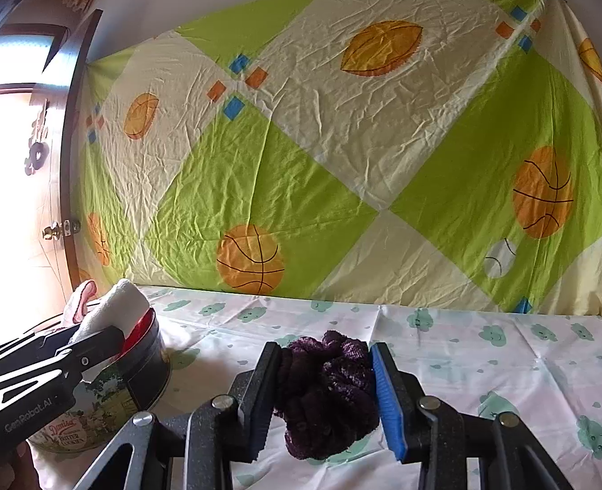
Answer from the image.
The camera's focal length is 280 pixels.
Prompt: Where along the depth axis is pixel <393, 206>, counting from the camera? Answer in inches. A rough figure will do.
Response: Maybe 16 in.

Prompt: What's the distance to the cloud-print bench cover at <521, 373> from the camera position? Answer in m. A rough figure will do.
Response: I'd say 0.21 m.

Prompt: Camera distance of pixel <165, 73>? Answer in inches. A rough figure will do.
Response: Approximately 20 in.

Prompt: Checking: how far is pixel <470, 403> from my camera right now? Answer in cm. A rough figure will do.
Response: I'd estimate 19 cm.

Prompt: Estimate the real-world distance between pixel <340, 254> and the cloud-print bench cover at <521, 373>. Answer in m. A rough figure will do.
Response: It's about 0.34 m.

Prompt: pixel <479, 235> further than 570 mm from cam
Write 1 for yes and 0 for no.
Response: 0

